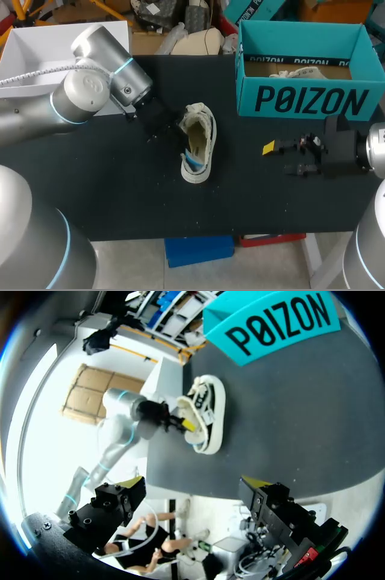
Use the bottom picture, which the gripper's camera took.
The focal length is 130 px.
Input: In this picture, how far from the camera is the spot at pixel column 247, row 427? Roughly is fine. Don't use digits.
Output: Twenty-nine centimetres.
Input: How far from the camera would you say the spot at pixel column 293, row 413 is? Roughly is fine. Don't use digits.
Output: Twenty centimetres.
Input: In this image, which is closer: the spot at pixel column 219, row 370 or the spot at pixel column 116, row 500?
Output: The spot at pixel column 116, row 500.
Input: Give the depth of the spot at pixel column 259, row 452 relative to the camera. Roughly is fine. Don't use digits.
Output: Twenty-five centimetres.
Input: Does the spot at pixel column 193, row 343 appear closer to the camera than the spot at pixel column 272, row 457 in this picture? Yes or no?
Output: No.
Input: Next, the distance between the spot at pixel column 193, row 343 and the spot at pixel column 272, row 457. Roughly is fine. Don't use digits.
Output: Two hundred sixty-five centimetres.
